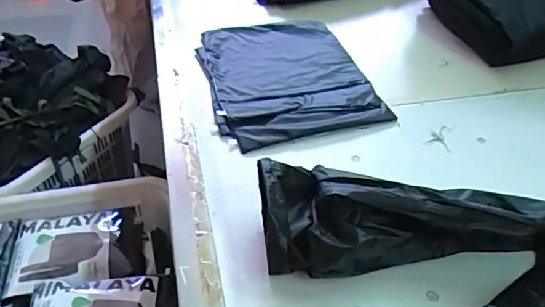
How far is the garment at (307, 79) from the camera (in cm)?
84.4
